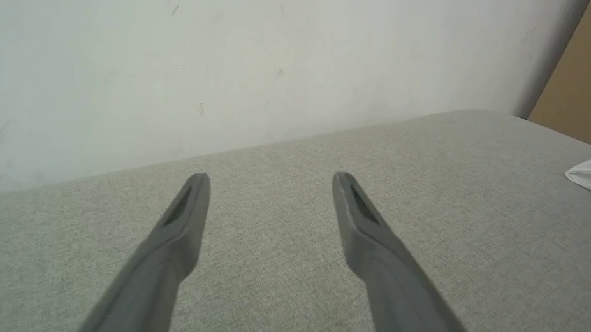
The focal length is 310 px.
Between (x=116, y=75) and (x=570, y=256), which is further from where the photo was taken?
(x=116, y=75)

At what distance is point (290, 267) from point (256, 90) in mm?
328

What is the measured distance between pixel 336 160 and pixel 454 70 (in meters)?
0.57

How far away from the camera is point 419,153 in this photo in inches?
14.14

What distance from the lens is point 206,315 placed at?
0.557ft

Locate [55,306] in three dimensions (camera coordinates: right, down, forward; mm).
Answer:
(-129, 76, 166)

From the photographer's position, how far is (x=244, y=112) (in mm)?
481

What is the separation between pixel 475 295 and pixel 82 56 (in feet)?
1.36

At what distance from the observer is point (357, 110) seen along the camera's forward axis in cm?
62.3

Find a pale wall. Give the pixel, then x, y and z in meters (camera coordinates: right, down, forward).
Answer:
[194,11], at (-0.122, -0.186, 0.358)

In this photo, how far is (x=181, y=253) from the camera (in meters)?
0.08

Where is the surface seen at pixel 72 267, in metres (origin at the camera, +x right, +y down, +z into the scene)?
(-0.136, 0.062, 0.188)

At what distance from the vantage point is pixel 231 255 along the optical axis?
0.21 m

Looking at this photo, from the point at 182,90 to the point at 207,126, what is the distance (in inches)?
2.74

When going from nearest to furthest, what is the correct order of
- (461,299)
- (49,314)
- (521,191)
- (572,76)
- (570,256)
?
(49,314) < (461,299) < (570,256) < (521,191) < (572,76)

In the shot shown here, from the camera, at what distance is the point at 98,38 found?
0.32m

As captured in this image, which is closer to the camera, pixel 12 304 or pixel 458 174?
pixel 12 304

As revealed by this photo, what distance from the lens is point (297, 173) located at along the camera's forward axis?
29.9 centimetres
